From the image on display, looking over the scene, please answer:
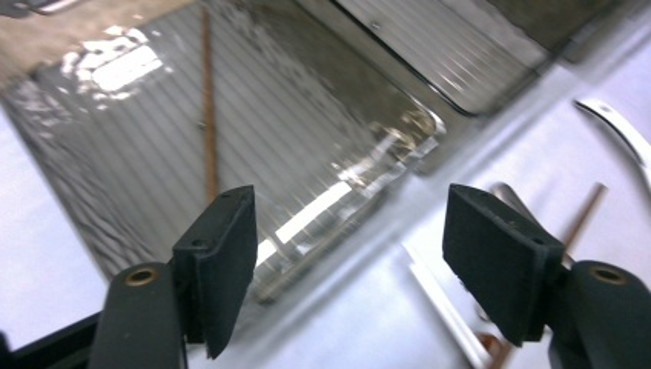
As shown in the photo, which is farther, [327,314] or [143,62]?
[143,62]

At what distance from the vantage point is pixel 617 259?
0.716 ft

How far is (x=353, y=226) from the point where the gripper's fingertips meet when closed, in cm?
10.6

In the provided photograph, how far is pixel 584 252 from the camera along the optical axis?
0.219 m

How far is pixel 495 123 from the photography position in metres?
0.257

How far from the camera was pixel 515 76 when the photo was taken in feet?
0.904

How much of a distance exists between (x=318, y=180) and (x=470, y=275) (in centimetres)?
14.9

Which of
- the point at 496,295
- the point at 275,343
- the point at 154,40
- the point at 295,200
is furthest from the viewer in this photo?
the point at 154,40

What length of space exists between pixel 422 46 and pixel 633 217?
0.654ft

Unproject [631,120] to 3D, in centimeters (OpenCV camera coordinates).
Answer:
(24.6, -5.1, 26.5)

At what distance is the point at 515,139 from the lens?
0.252m

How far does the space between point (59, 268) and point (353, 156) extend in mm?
196

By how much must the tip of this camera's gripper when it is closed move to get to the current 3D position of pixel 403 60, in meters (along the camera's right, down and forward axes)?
(0.031, -0.073, 0.062)

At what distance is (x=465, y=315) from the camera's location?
0.200 m

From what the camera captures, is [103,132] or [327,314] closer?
[327,314]

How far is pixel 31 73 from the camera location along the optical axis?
0.251 meters

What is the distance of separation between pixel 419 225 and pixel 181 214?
0.508ft

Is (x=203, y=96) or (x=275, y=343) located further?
(x=203, y=96)

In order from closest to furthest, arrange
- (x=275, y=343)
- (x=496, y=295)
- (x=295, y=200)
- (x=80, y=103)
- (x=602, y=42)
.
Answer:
(x=496, y=295) → (x=275, y=343) → (x=295, y=200) → (x=80, y=103) → (x=602, y=42)

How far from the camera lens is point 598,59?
291 millimetres

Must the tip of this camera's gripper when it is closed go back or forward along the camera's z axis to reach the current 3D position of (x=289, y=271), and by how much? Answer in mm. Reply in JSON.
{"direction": "forward", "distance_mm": 90}

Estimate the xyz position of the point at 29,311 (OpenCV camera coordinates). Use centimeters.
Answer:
(-16.7, 7.1, 18.7)

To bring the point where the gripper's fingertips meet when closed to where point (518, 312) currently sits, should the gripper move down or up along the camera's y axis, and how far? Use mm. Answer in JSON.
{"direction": "down", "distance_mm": 20}

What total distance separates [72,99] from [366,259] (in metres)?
0.241

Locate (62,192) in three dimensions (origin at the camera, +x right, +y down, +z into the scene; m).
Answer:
(-0.111, 0.003, 0.139)

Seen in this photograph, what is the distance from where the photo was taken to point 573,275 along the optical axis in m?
0.064

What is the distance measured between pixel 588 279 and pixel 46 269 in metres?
0.255
